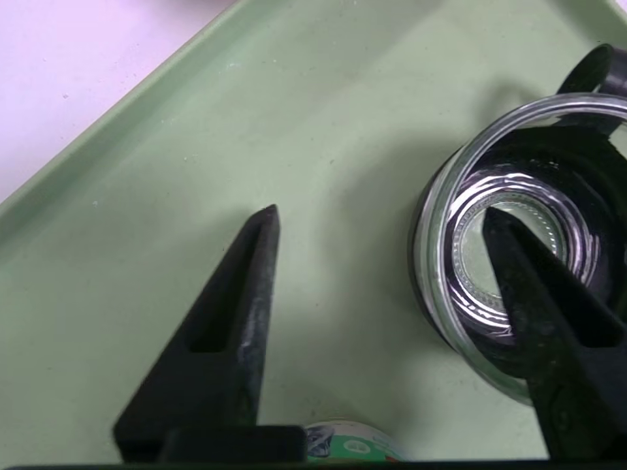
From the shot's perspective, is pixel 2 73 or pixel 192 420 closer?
pixel 192 420

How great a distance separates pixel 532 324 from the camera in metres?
0.093

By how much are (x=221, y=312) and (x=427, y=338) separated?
7.9 cm

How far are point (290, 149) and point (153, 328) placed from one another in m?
0.077

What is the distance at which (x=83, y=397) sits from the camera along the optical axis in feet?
0.480

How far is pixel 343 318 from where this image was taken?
0.144 meters

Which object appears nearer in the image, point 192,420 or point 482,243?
point 192,420

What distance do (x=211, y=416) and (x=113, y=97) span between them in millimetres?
127

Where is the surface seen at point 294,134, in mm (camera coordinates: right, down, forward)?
(-6, -35, 149)

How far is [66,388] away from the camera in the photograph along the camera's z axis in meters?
0.147

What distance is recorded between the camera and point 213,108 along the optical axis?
0.150 metres

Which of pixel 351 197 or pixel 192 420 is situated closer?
pixel 192 420

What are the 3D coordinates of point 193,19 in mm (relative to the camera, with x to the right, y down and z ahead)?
(-43, -77, 155)

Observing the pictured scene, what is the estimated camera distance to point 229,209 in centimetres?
14.8

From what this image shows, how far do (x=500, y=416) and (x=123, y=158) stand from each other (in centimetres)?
15.8

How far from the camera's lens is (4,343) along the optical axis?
148mm

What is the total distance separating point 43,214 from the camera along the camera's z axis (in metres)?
0.149

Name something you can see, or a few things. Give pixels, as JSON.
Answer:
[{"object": "glass dish", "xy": [584, 241]}]
